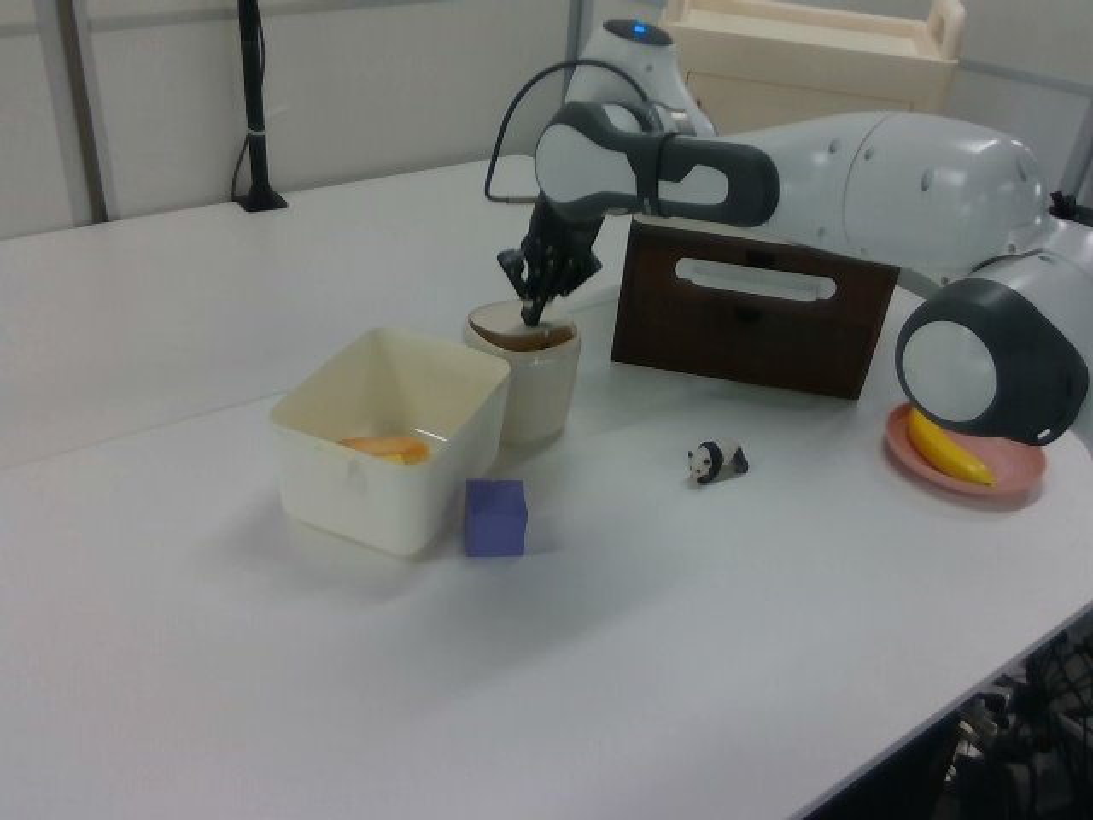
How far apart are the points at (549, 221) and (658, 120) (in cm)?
19.6
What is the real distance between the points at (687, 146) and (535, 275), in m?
0.371
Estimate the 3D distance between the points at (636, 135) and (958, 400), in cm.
34.6
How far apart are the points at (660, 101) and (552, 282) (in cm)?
27.5
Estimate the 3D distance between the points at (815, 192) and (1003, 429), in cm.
22.1
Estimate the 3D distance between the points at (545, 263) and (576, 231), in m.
0.061
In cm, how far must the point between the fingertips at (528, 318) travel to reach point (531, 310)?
2.3
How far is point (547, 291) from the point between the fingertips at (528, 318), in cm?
5.2
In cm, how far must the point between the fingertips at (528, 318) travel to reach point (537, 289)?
5.8
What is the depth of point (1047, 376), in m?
0.631
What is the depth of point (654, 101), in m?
0.947
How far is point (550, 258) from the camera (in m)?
1.120
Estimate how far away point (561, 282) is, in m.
1.159
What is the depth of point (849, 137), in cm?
75.0
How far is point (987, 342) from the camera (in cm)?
63.6
